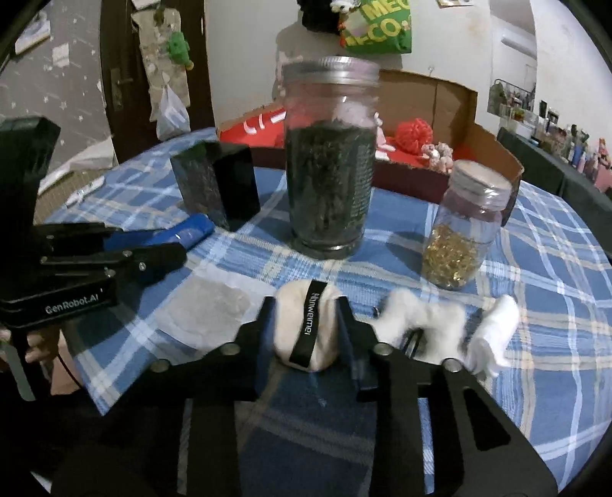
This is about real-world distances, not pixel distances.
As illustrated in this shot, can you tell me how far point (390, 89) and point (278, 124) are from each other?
223 mm

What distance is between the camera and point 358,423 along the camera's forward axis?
0.265 feet

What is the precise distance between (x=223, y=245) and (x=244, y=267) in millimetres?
30

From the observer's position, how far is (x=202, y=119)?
1.390m

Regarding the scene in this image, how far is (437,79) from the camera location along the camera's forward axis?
0.301 metres

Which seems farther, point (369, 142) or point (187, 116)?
point (187, 116)

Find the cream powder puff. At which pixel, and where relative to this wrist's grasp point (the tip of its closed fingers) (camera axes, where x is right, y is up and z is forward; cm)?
(306, 329), offset (0.0, -0.6, -1.7)

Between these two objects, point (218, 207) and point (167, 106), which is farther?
point (167, 106)

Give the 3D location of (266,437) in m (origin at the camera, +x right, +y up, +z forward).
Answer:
(-0.017, -0.086, 0.077)

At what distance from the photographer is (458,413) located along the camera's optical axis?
0.043 m

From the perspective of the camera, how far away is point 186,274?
0.156 meters

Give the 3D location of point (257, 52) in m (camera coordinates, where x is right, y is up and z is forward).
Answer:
(-0.288, 1.176, 1.080)

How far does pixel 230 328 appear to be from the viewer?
0.391ft

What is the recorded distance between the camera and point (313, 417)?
0.280 feet

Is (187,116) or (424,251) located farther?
(187,116)

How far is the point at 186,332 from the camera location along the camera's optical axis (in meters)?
0.114

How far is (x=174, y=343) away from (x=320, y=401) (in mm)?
86

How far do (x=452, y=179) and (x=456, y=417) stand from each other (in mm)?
119
